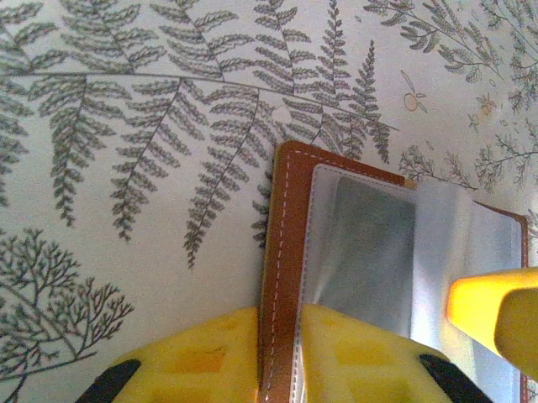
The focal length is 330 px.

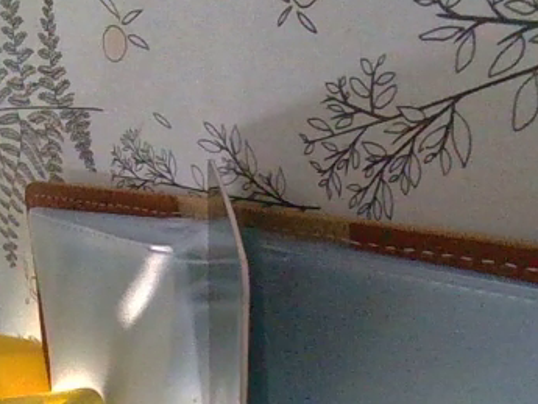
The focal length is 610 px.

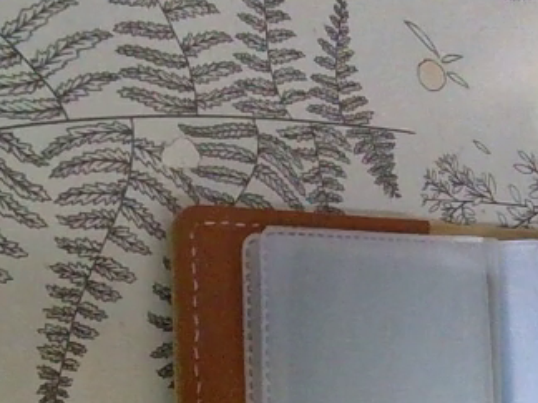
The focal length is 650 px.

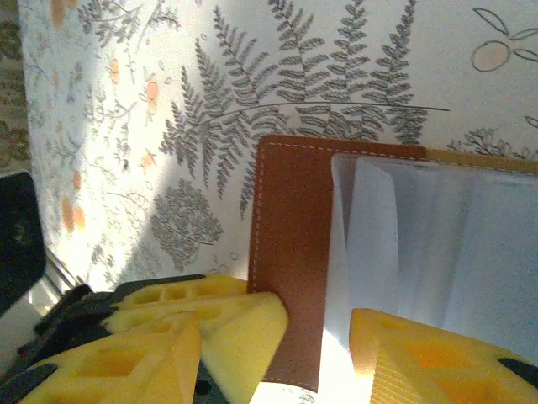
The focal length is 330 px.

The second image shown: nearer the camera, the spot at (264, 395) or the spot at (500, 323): spot at (500, 323)
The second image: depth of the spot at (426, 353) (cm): 9.3
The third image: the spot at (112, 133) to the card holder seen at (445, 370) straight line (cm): 8.1
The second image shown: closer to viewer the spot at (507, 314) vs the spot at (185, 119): spot at (507, 314)
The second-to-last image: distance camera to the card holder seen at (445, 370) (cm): 13.1
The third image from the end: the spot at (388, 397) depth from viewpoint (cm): 9.9
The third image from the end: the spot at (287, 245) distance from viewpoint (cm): 11.1
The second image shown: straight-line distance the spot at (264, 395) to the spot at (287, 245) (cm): 3.2
